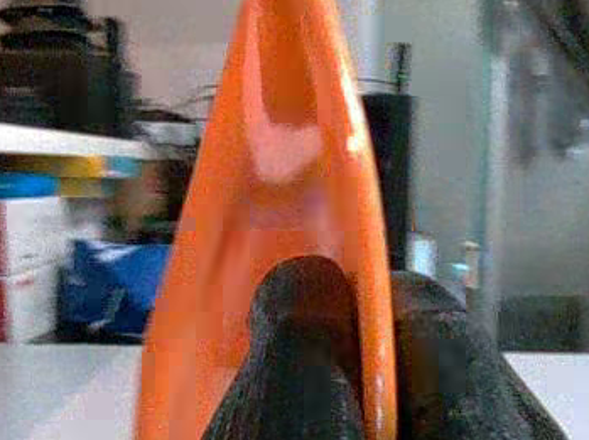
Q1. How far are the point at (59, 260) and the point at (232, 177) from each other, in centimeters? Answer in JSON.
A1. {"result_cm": 100.8}

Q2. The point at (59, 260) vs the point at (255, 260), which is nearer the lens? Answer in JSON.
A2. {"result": "point at (255, 260)"}

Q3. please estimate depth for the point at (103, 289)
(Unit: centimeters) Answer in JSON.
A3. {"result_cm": 104.3}

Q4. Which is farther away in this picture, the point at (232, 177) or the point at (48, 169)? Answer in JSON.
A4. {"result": "point at (48, 169)"}

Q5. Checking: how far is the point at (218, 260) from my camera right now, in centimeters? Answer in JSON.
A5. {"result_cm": 18.8}

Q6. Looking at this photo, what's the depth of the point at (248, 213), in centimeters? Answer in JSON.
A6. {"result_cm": 17.1}

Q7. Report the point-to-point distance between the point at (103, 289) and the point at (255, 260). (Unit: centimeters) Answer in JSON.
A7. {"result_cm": 92.3}

